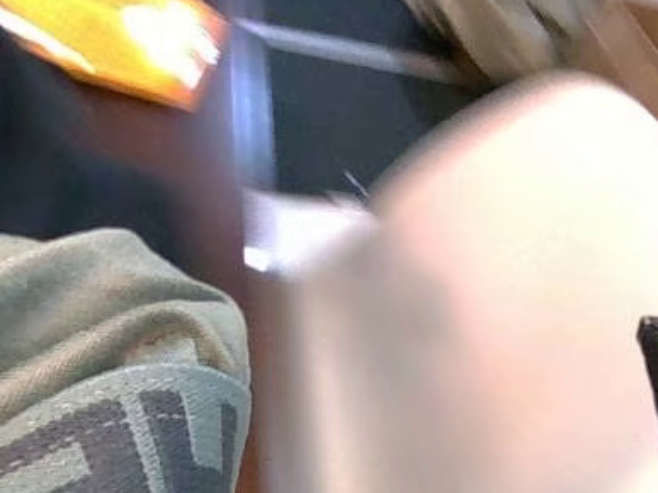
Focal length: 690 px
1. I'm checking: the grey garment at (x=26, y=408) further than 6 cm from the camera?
yep
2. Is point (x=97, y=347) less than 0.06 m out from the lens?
nope
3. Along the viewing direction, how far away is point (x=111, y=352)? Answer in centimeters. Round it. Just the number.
12
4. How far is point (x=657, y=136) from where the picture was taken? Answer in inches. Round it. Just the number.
14
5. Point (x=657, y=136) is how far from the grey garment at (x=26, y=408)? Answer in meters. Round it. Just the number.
0.35
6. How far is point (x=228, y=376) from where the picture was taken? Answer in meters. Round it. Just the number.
0.12
